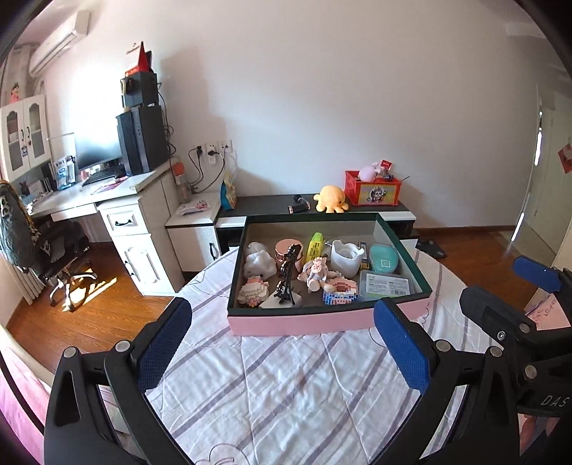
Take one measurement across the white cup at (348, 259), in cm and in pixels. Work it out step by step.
Real size ≈ 5.4 cm
Edge pixels: (330, 251), (360, 265)
Size in pixels = √((360 − 330)² + (265 − 251)²) = 33 px
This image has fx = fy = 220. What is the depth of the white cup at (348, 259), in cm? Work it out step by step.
Distance from the camera = focal length × real size ÷ size in pixels = 220 × 5.4 ÷ 33 = 36.0 cm
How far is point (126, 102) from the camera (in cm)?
80.8
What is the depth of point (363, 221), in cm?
45.3
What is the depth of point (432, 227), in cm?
167.7
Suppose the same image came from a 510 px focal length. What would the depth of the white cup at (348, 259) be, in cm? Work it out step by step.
Distance from the camera = focal length × real size ÷ size in pixels = 510 × 5.4 ÷ 33 = 83.5 cm
